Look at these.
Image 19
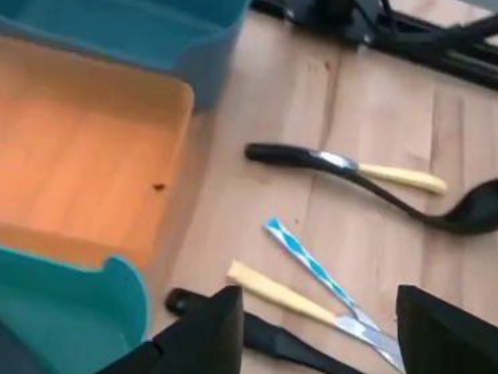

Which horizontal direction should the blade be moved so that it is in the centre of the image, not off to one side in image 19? left
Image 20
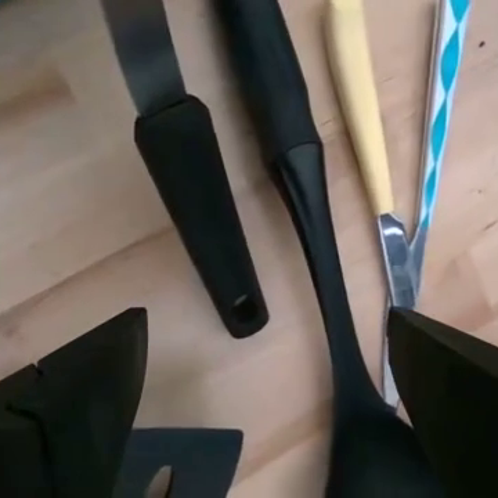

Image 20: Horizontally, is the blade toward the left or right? left
